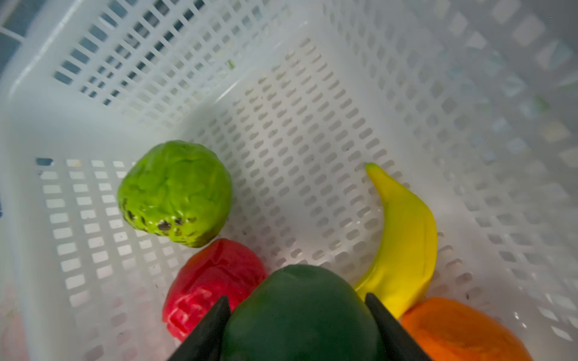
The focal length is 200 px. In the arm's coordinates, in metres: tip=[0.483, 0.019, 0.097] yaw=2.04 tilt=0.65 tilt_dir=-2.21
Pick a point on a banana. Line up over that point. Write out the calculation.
Banana: pixel (403, 244)
Where the gripper would land: (292, 302)
Gap right in the image ≈ 0.056 m
Gap up in the image ≈ 0.021 m
Image right, in the arm's axes = (cos(yaw), sin(yaw)) = (cos(2.04), sin(2.04)) = (-0.452, 0.892)
Image up, in the arm's axes = (-sin(yaw), cos(yaw)) = (-0.892, -0.452)
Move = gap right × image right + gap up × image up = 0.056 × (-0.452, 0.892) + 0.021 × (-0.892, -0.452) = (-0.044, 0.040) m
New position = tip + move = (0.483, 0.019) + (-0.044, 0.040) = (0.439, 0.059) m
Distance to move = √((-0.044)² + 0.040²) = 0.059 m
Already lined up (within 0.02 m)? 0.059 ≥ 0.02, so no
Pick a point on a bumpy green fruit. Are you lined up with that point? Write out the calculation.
Bumpy green fruit: pixel (175, 193)
Where the gripper would land: (292, 302)
Gap right in the image ≈ -0.084 m
Gap up in the image ≈ 0.049 m
Image right, in the arm's axes = (cos(yaw), sin(yaw)) = (cos(2.04), sin(2.04)) = (-0.452, 0.892)
Image up, in the arm's axes = (-sin(yaw), cos(yaw)) = (-0.892, -0.452)
Move = gap right × image right + gap up × image up = -0.084 × (-0.452, 0.892) + 0.049 × (-0.892, -0.452) = (-0.006, -0.097) m
New position = tip + move = (0.483, 0.019) + (-0.006, -0.097) = (0.477, -0.078) m
Distance to move = √((-0.006)² + (-0.097)²) = 0.097 m
Lined up (within 0.02 m)? 0.097 ≥ 0.02, so no
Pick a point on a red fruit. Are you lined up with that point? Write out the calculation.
Red fruit: pixel (212, 282)
Where the gripper would land: (292, 302)
Gap right in the image ≈ -0.054 m
Gap up in the image ≈ -0.001 m
Image right, in the arm's axes = (cos(yaw), sin(yaw)) = (cos(2.04), sin(2.04)) = (-0.452, 0.892)
Image up, in the arm's axes = (-sin(yaw), cos(yaw)) = (-0.892, -0.452)
Move = gap right × image right + gap up × image up = -0.054 × (-0.452, 0.892) + (-0.001) × (-0.892, -0.452) = (0.025, -0.048) m
New position = tip + move = (0.483, 0.019) + (0.025, -0.048) = (0.508, -0.029) m
Distance to move = √(0.025² + (-0.048)²) = 0.054 m
Lined up (within 0.02 m)? 0.054 ≥ 0.02, so no
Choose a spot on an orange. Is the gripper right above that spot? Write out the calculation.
Orange: pixel (462, 331)
Where the gripper would land: (292, 302)
Gap right in the image ≈ 0.079 m
Gap up in the image ≈ -0.017 m
Image right, in the arm's axes = (cos(yaw), sin(yaw)) = (cos(2.04), sin(2.04)) = (-0.452, 0.892)
Image up, in the arm's axes = (-sin(yaw), cos(yaw)) = (-0.892, -0.452)
Move = gap right × image right + gap up × image up = 0.079 × (-0.452, 0.892) + (-0.017) × (-0.892, -0.452) = (-0.021, 0.078) m
New position = tip + move = (0.483, 0.019) + (-0.021, 0.078) = (0.462, 0.097) m
Distance to move = √((-0.021)² + 0.078²) = 0.081 m
Lined up (within 0.02 m)? 0.081 ≥ 0.02, so no
